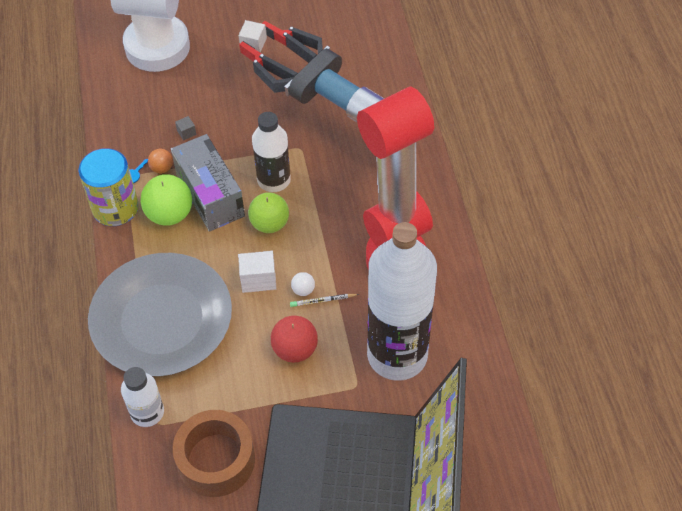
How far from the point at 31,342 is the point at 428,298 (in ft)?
4.971

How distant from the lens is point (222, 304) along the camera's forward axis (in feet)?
5.464

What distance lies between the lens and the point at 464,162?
2.978 meters

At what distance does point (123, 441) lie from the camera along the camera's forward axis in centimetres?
156.5

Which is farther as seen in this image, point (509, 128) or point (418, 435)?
point (509, 128)

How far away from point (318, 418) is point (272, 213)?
33.3 centimetres

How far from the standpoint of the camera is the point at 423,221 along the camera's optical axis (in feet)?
5.290

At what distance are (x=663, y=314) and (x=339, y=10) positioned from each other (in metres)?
1.196

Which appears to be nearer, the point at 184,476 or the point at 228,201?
the point at 184,476

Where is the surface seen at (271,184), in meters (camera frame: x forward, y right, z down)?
(1.782, -0.110, -0.113)

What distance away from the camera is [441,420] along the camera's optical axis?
1.435m

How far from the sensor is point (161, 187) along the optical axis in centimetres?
171.7

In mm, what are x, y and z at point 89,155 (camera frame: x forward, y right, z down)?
(1706, -383, -152)

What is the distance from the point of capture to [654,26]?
3245 millimetres

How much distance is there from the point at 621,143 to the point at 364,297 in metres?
1.543

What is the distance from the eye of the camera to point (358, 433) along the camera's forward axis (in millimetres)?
1552

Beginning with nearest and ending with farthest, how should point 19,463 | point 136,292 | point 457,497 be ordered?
point 457,497, point 136,292, point 19,463

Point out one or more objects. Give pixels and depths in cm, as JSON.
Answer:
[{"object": "cube", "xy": [253, 35], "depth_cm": 179.8}, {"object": "plate", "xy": [160, 314], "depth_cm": 167.3}]
